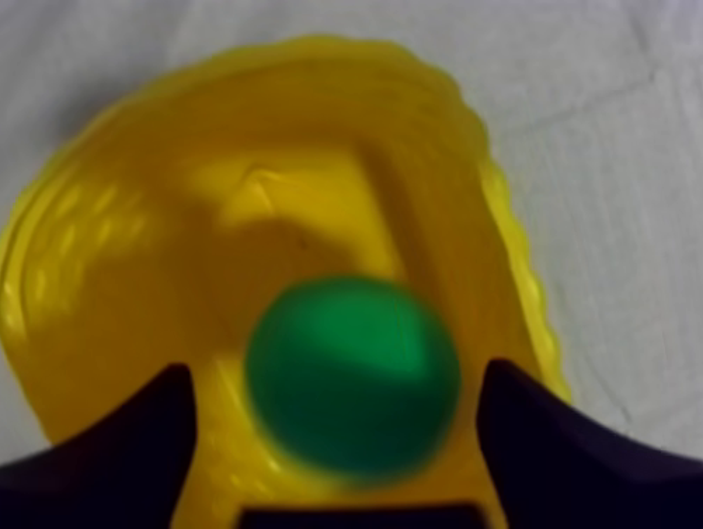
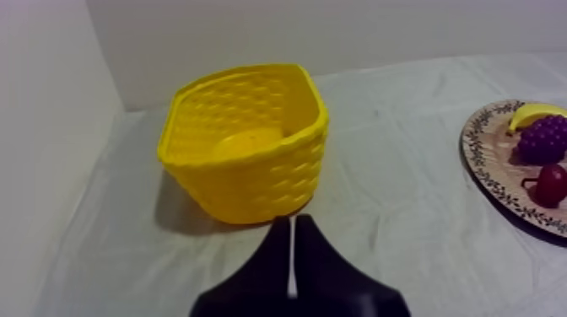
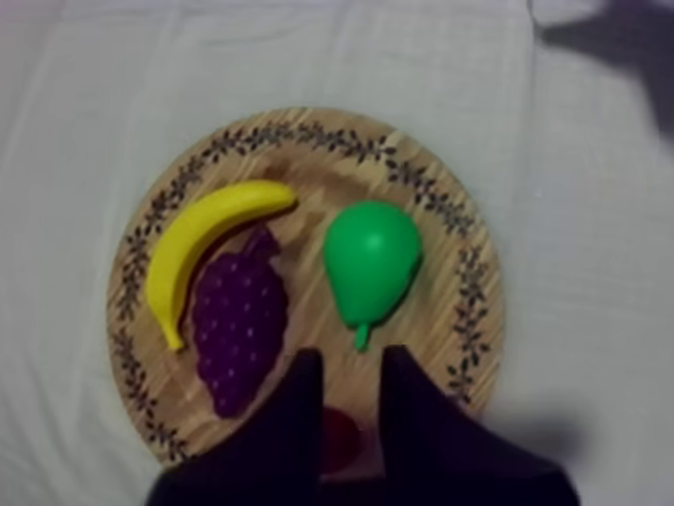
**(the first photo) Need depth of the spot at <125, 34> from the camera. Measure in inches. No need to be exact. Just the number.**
11

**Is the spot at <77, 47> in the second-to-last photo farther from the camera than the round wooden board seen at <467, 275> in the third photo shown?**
yes

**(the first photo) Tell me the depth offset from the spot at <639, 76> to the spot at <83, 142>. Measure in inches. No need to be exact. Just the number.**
-3

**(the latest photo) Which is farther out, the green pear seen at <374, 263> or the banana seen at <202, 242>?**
banana

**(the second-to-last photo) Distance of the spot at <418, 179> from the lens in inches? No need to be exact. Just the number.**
16

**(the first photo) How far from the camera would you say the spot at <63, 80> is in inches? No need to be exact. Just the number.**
11

